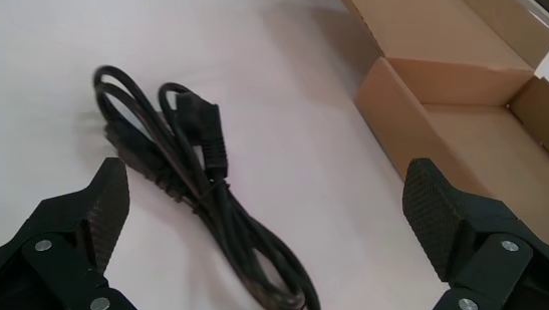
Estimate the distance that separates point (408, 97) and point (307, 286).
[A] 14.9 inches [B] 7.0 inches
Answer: B
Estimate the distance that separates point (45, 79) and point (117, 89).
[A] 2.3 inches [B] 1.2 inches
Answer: A
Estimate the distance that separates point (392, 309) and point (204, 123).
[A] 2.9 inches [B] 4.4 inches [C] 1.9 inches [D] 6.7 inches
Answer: D
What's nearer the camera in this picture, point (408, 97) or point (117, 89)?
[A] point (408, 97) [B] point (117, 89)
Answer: B
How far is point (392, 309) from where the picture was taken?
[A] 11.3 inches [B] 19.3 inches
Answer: A
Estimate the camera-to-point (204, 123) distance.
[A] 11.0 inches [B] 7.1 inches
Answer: A
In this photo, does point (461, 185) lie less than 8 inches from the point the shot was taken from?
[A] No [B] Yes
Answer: A
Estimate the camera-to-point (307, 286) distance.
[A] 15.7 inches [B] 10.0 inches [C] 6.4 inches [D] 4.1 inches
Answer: B
